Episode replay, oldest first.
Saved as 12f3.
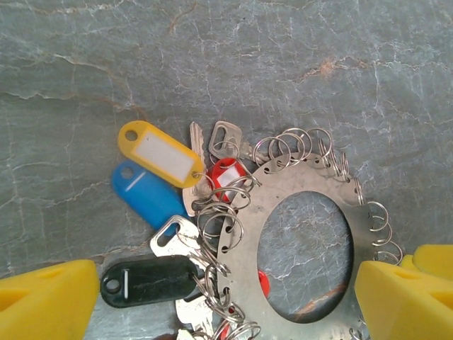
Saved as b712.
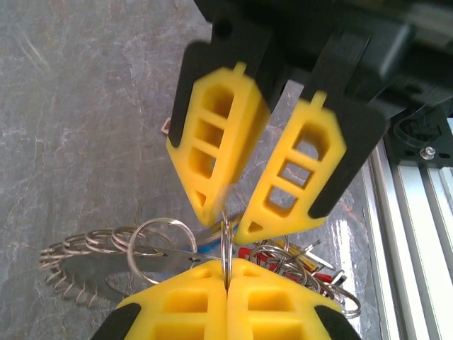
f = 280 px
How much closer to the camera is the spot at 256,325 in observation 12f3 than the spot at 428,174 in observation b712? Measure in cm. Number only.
12.0
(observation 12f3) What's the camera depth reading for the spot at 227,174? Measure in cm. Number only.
16.6
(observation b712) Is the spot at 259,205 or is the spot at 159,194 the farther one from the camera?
spot at 159,194
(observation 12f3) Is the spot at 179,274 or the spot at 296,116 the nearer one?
spot at 179,274
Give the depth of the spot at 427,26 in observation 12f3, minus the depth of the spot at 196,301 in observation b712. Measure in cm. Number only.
22.1
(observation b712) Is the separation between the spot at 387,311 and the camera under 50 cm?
Yes.
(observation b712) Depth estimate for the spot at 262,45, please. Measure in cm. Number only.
8.7
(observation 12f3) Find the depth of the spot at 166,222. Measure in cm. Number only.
14.7
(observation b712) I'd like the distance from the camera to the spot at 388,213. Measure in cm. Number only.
26.6
